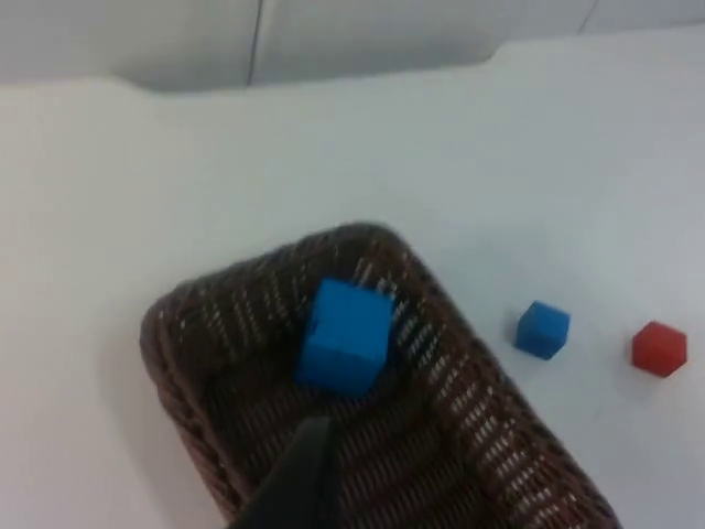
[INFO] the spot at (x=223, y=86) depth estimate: 25 inches.
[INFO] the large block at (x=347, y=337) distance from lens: 16 inches.
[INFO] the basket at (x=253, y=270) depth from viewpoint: 17 inches.
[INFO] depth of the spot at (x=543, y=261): 23 inches.
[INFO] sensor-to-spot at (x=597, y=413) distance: 20 inches.
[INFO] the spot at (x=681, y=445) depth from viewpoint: 20 inches.
